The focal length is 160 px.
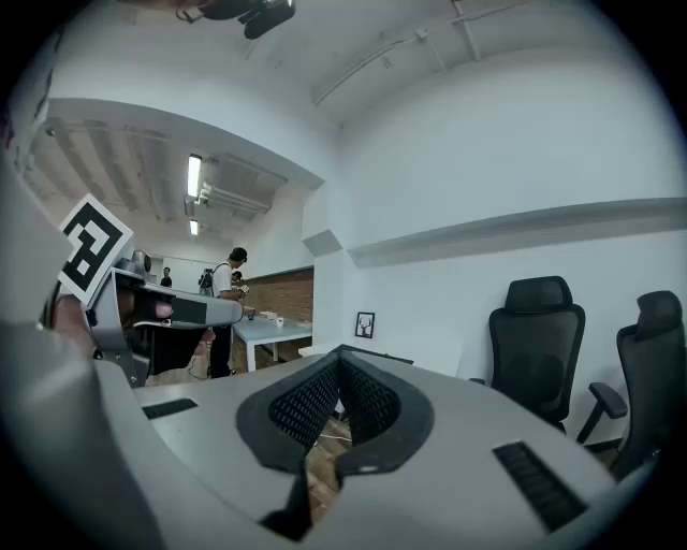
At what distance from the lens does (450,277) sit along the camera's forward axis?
3.031 ft

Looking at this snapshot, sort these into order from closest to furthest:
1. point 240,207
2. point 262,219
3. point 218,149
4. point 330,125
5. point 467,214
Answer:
point 467,214 < point 218,149 < point 330,125 < point 240,207 < point 262,219

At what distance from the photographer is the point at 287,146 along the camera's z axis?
1.129 m

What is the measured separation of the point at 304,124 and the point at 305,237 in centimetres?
119.0

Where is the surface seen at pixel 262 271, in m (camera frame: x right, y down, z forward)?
(-1.477, 0.004, 2.787)

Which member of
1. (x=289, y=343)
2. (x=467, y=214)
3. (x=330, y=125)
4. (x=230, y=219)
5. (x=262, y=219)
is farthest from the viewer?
(x=230, y=219)

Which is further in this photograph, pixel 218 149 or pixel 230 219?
pixel 230 219

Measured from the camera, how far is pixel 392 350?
3.084 feet

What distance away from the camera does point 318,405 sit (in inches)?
3.14

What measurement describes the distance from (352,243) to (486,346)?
1177 mm

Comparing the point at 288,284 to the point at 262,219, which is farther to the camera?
the point at 262,219

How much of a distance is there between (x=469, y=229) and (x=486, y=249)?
0.162m

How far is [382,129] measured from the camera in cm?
123.6

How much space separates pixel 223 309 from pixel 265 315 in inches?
83.77

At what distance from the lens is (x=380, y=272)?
1291 millimetres

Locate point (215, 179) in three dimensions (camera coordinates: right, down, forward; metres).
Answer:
(-2.405, -1.713, 2.341)

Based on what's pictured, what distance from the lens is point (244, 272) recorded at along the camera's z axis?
145.49 inches

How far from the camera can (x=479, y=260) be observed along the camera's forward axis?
809mm

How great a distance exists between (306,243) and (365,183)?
0.772m

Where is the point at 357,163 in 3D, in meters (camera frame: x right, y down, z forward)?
(0.142, -1.031, 1.392)

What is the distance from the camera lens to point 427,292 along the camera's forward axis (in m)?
1.013

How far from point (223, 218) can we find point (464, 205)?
5.036 metres

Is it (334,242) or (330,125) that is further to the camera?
(330,125)
